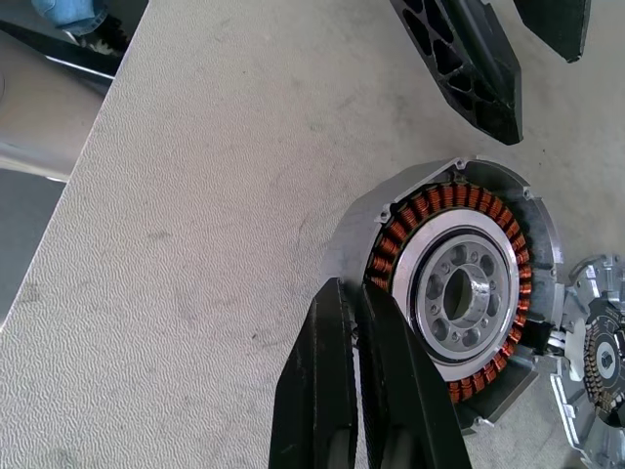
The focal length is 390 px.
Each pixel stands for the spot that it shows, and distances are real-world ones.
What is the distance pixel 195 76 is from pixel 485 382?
159mm

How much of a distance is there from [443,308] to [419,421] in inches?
2.32

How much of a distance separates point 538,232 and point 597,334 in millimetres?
63

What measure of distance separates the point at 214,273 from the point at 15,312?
2.50 inches

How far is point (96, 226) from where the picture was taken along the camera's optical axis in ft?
0.438

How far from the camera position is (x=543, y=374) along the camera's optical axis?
15.6 cm

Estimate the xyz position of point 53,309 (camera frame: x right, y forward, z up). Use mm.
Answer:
(-84, 125, -25)

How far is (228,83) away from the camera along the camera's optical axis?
0.162 meters

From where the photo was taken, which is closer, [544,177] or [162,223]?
[162,223]

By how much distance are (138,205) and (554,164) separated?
202mm

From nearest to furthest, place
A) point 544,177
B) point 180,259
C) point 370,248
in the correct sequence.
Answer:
point 370,248
point 180,259
point 544,177

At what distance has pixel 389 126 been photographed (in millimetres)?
177

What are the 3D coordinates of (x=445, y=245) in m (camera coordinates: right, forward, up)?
(0.040, 0.112, -0.004)

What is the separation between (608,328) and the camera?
16.3 centimetres

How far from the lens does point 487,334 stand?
12.1cm

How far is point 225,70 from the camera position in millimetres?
163

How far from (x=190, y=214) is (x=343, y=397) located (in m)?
0.099

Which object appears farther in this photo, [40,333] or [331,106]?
[331,106]

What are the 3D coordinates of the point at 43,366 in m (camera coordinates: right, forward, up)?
(-0.084, 0.120, -0.042)

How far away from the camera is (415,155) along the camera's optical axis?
17.6 cm

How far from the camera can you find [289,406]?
0.063 m

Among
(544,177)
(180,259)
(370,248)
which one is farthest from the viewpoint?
(544,177)
